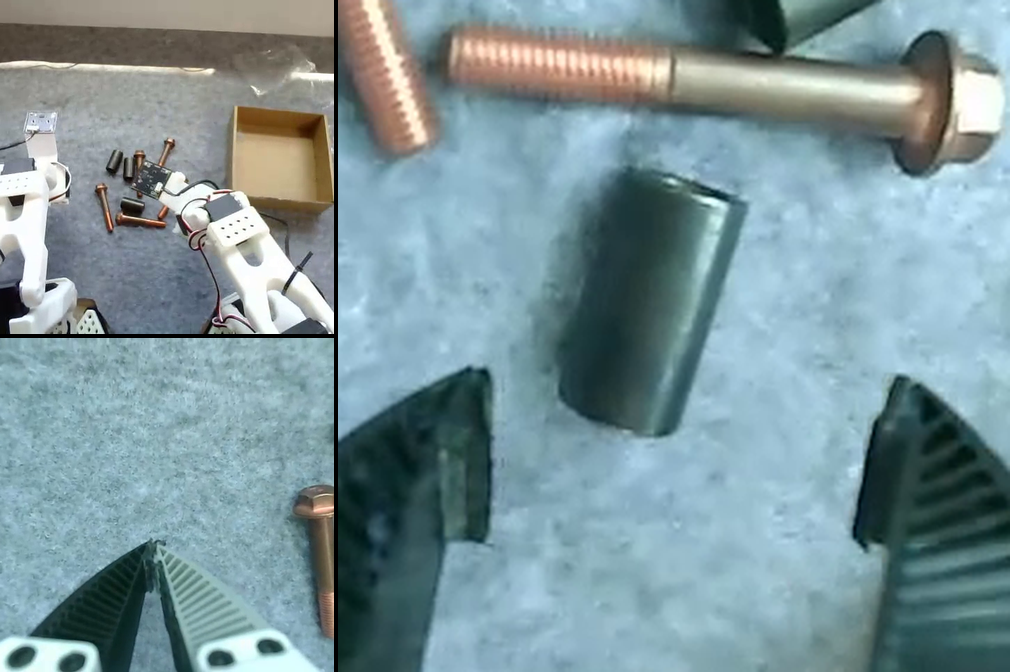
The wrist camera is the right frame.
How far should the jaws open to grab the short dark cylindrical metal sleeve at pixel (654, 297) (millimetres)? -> 19 mm
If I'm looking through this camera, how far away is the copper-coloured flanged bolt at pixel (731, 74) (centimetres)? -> 14.3 cm
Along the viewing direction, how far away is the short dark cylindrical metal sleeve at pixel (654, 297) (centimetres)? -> 14.2 cm
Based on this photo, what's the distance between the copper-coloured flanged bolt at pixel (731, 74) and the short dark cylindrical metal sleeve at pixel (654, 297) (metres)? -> 0.031 m
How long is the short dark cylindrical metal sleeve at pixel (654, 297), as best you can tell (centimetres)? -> 3.5 cm
